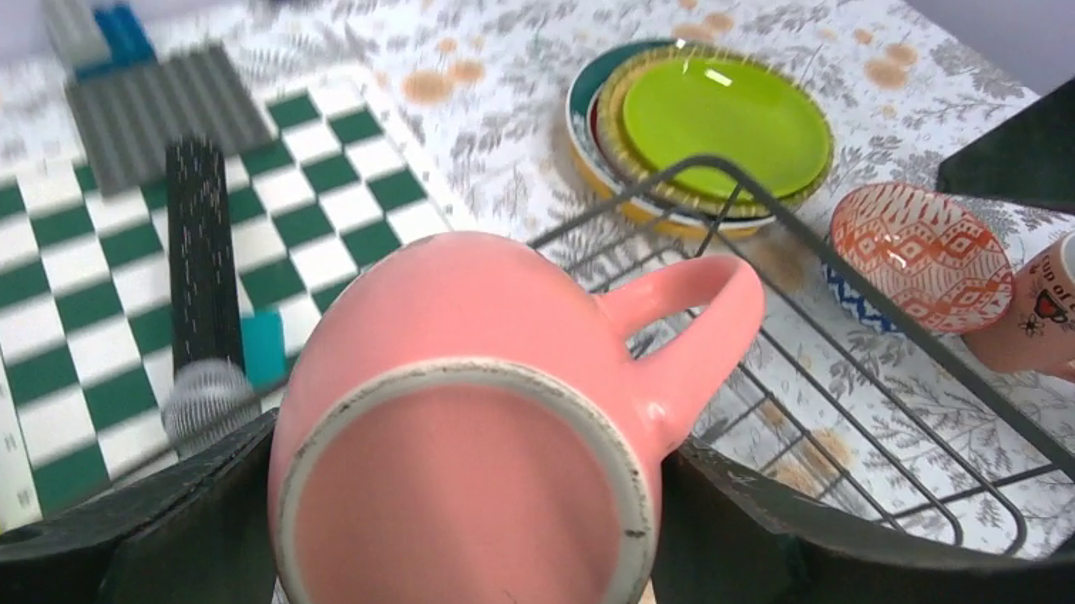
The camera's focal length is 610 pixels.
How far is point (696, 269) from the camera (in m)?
0.129
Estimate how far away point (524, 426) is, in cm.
8.5
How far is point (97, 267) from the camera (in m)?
0.408
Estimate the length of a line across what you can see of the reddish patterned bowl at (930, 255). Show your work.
Physical size ≈ 11.7 cm
Edge pixels: (854, 191), (1001, 315)
Apparent size = √((1001 - 854)² + (315 - 191)²) = 192 px
